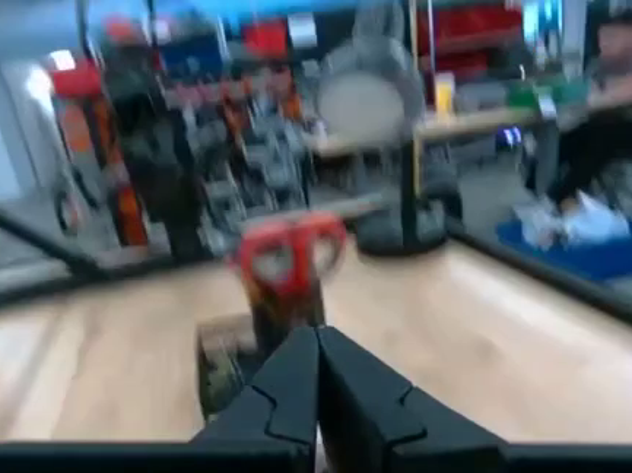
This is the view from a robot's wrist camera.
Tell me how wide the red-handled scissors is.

2.7 inches, roughly.

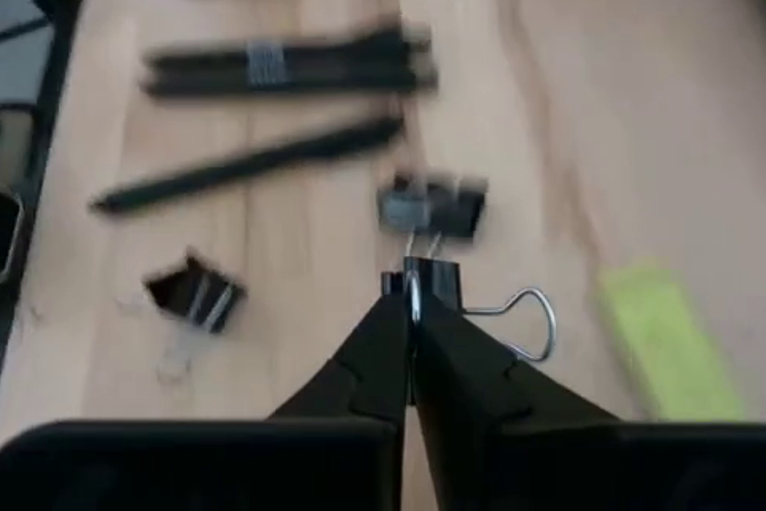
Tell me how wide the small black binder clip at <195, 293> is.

0.7 inches, roughly.

